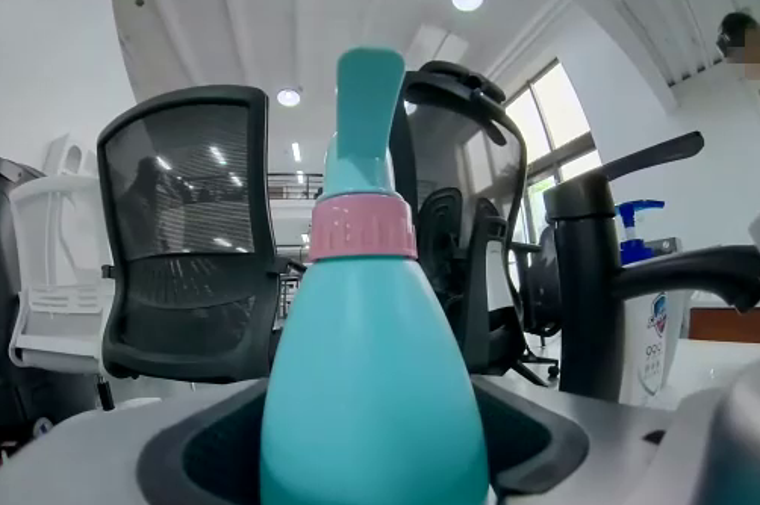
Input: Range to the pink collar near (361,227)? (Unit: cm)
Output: 8.3 centimeters
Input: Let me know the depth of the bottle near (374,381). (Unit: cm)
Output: 6.8 centimeters
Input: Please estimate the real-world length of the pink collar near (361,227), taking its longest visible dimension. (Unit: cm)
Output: 4.1 centimeters
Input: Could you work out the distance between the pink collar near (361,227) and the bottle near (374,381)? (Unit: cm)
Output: 5.4 centimeters
